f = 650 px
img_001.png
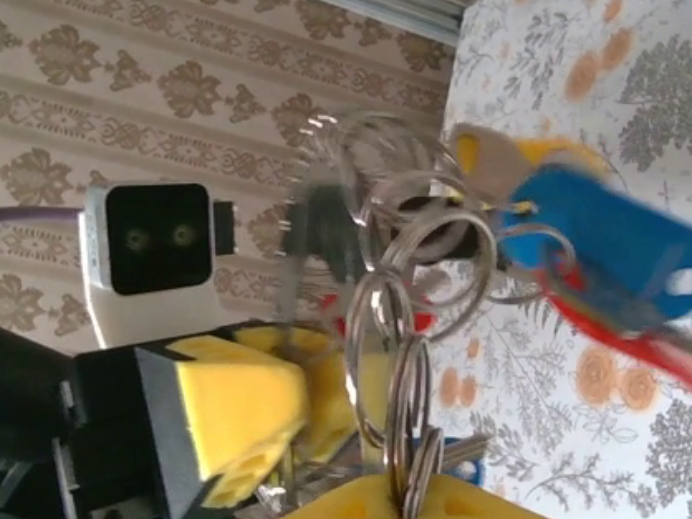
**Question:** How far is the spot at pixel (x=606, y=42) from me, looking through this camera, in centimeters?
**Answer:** 48.0

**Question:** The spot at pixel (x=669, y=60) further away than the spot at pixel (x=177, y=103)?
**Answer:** No.

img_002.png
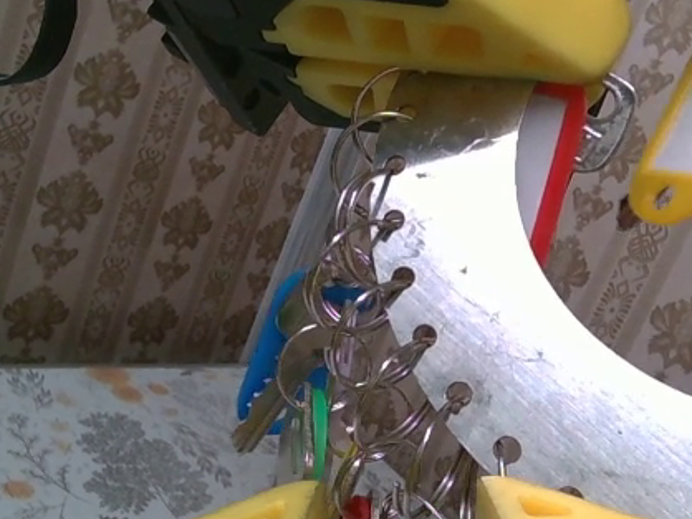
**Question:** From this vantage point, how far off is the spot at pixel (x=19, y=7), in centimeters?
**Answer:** 61.3

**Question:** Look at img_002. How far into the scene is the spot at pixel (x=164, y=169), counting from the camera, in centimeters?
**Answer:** 76.9

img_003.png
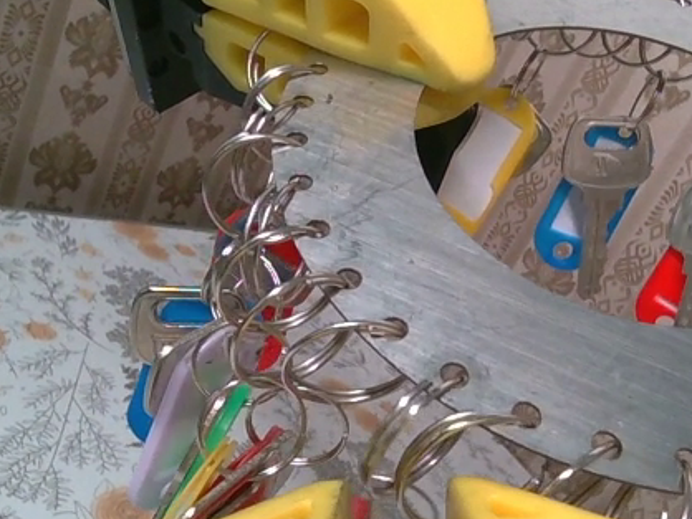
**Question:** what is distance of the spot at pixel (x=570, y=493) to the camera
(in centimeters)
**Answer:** 8.4

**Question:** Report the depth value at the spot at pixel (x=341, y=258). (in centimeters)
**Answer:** 10.3

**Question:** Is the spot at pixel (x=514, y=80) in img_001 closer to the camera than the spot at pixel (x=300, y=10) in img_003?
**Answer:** No.

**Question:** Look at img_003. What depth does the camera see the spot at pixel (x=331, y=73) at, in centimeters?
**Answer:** 13.5

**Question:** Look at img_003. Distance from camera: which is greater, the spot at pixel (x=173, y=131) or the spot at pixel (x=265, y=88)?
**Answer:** spot at pixel (x=173, y=131)

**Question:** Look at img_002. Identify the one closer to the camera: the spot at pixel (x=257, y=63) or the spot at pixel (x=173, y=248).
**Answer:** spot at pixel (x=257, y=63)

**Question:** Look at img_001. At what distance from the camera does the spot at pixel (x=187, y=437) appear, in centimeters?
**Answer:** 19.3

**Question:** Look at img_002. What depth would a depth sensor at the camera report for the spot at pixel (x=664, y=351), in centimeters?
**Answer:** 58.5

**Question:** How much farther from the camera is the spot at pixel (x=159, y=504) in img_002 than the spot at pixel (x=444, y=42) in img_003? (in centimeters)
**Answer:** 42.3

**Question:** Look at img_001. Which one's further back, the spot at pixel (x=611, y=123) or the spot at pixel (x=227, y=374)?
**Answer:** spot at pixel (x=611, y=123)

